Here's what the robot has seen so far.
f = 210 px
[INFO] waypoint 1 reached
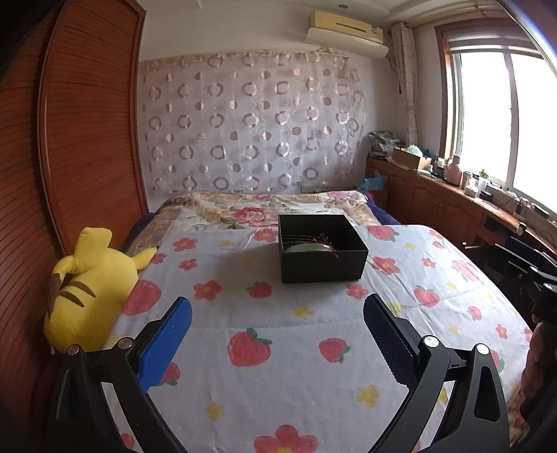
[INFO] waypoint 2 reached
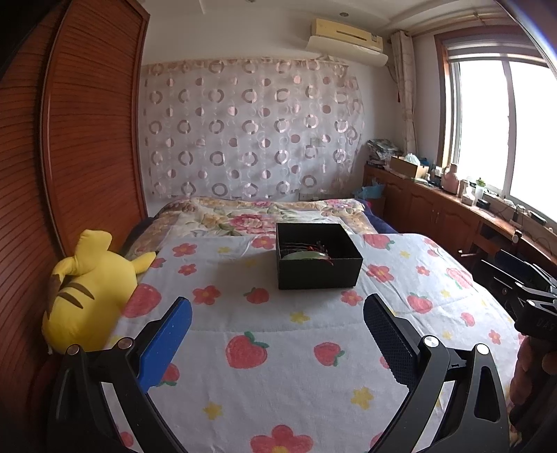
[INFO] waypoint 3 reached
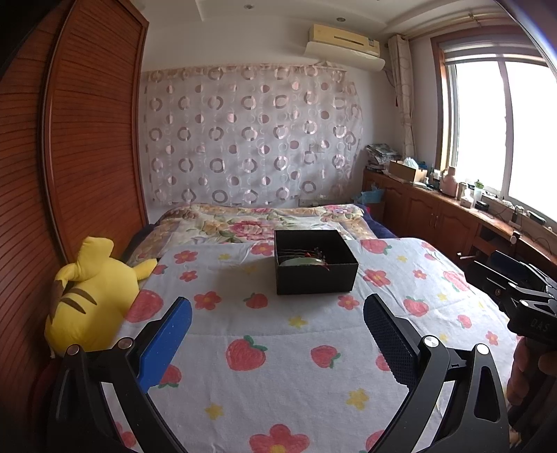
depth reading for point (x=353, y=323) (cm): 27.2
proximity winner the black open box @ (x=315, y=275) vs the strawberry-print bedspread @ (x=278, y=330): strawberry-print bedspread
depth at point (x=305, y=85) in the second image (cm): 170.8
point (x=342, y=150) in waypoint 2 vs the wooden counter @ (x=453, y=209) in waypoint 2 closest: wooden counter @ (x=453, y=209) in waypoint 2
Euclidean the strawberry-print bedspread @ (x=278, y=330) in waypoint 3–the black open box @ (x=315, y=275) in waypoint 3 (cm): 9.9
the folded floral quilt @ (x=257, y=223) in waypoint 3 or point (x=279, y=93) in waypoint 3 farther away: point (x=279, y=93) in waypoint 3
